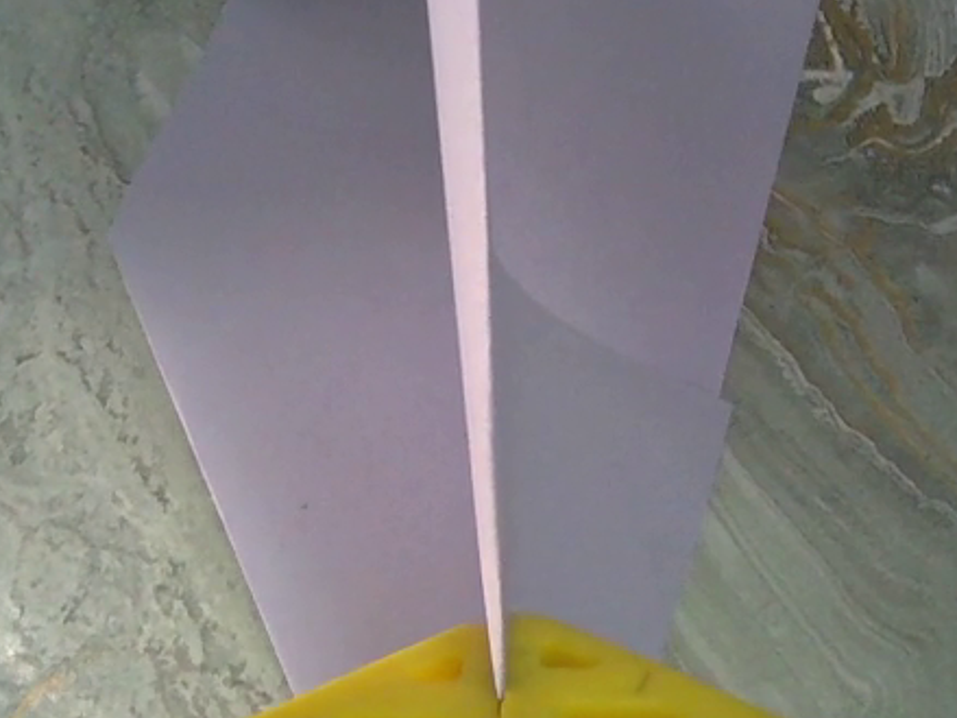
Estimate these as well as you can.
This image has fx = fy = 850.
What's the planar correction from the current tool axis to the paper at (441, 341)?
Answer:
left by 0.008 m, up by 0.021 m
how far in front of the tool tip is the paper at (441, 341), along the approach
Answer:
approximately 0.038 m
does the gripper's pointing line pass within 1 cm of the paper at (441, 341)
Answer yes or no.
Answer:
no
